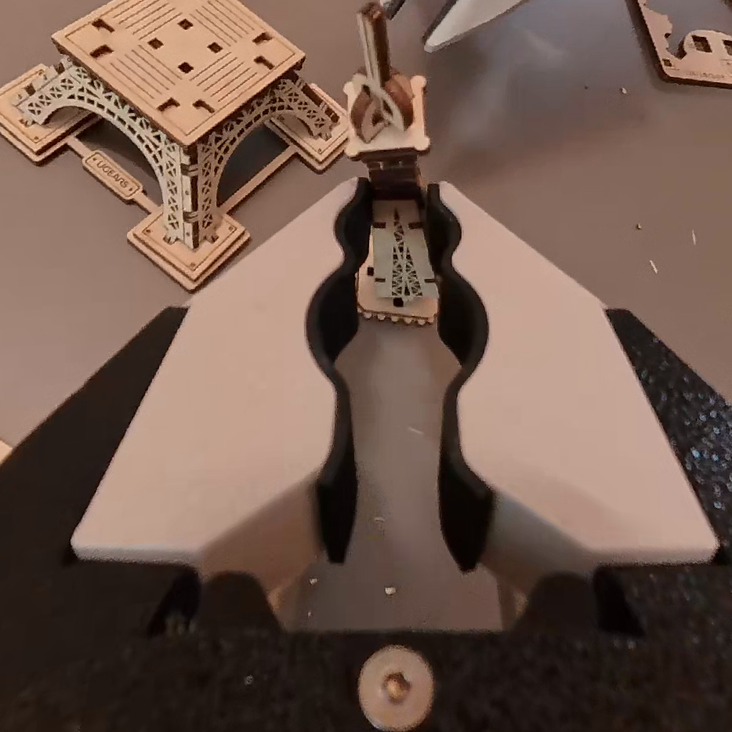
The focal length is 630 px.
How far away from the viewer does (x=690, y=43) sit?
0.872 feet

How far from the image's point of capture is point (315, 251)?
0.356ft

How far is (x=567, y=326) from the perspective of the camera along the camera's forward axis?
0.303 ft

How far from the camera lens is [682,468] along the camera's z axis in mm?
74

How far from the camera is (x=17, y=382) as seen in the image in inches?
6.71

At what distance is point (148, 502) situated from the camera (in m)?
0.073

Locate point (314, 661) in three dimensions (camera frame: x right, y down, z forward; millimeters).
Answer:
(-4, 23, 57)

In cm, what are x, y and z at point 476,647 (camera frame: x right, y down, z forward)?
(1.0, 2.3, 5.8)

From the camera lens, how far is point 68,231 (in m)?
0.182

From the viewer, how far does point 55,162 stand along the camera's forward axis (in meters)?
0.186

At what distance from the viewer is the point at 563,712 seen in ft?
0.176
